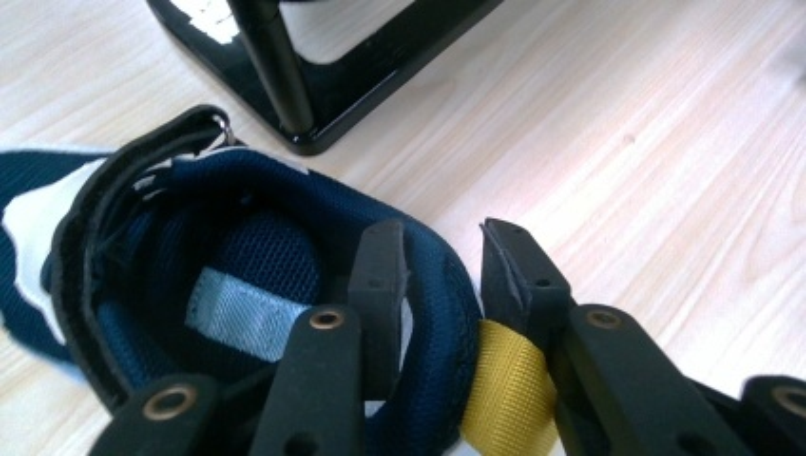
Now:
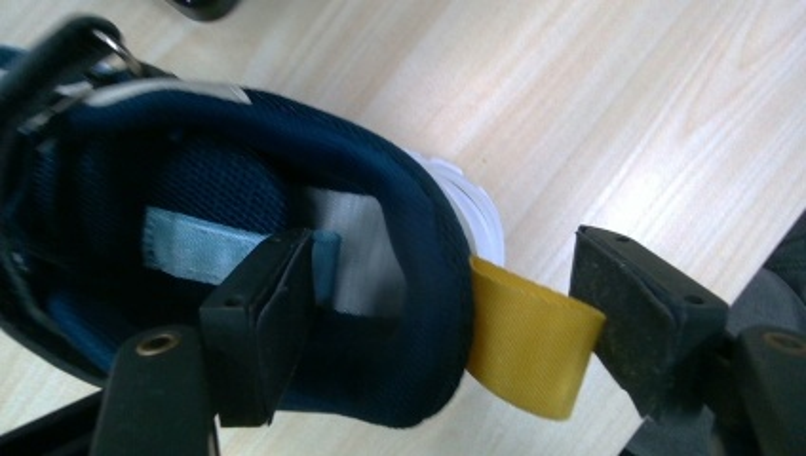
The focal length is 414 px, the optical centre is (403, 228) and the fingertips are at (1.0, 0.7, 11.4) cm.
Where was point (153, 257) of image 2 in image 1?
[194, 315]
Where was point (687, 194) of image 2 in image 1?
[765, 346]
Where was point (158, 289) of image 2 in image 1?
[189, 348]
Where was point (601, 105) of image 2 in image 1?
[652, 246]
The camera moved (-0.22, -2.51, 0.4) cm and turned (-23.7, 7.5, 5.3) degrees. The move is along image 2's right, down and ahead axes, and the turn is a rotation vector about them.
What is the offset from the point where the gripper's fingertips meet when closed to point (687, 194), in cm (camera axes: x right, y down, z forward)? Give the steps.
In image 1: (765, 346)
Lens distortion: small
Without the rotation = (765, 346) rotated by (23.7, -7.5, -5.3) degrees = (676, 141)
Parallax in y = 141 - 194 = -53 px
Pixels from centre = 141 - 228 = -87 px
Depth = (focal length · move down - pixels from centre · move ahead) / parallax = (414 · (-2.51) - (-87) · 0.4) / (-53) = (-1039.14 - (-34.8)) / (-53) = -1004.34 / (-53) = 18.9 cm
Right of the camera = (x - centre x) · depth / focal length = (687 - 403) · 18.9 / 414 = 13.0 cm
Down from the camera = (y - centre y) · depth / focal length = (194 - 228) · 18.9 / 414 = -1.6 cm
Offset = (right, down, depth) - fingertips = (13.0, -1.6, 18.9) - (1.0, 0.7, 11.4) = (12.0, -2.3, 7.5) cm
Between the fingers? no
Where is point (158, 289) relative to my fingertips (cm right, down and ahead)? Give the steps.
In image 1: (189, 348)
Lens distortion: small
Without the rotation = (189, 348) rotated by (23.7, -7.5, -5.3) degrees = (131, 198)
Parallax in y = 198 - 289 = -91 px
Pixels from centre = 198 - 228 = -30 px
Depth = (focal length · move down - pixels from centre · move ahead) / parallax = (414 · (-2.51) - (-30) · 0.4) / (-91) = (-1039.14 - (-12)) / (-91) = -1027.14 / (-91) = 11.3 cm
Right of the camera = (x - centre x) · depth / focal length = (158 - 403) · 11.3 / 414 = -6.7 cm
Down from the camera = (y - centre y) · depth / focal length = (289 - 228) · 11.3 / 414 = 1.7 cm
Offset = (right, down, depth) - fingertips = (-6.7, 1.7, 11.3) - (1.0, 0.7, 11.4) = (-7.7, 1.0, -0.1) cm
Between the fingers? no
